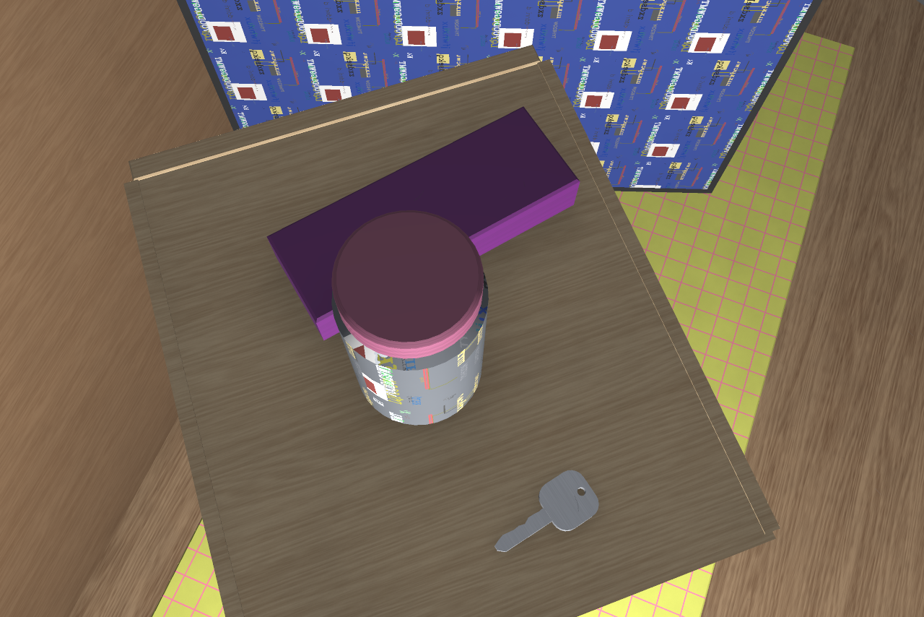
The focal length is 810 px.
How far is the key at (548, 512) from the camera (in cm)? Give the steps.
Real size ≈ 5.3 cm
Edge pixels: (496, 548), (589, 486)
Size in pixels = sqrt((589 - 496)^2 + (548 - 486)^2) = 112 px
Depth = focal length * real size / size in pixels = 810 * 5.3 / 112 = 38.3 cm
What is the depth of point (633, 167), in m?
1.002
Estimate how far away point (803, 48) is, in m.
1.236
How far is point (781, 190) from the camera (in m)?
1.142
